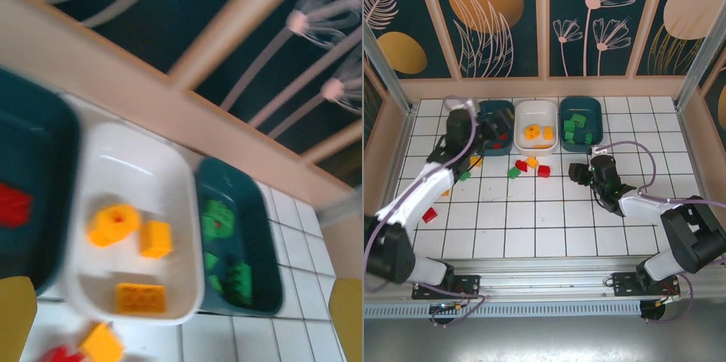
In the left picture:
The lateral correction needed for the white tray @ (127,167) is to the left.
Counting only the direction the gripper points, the white tray @ (127,167) is ahead of the jaw tips by 13.7in.
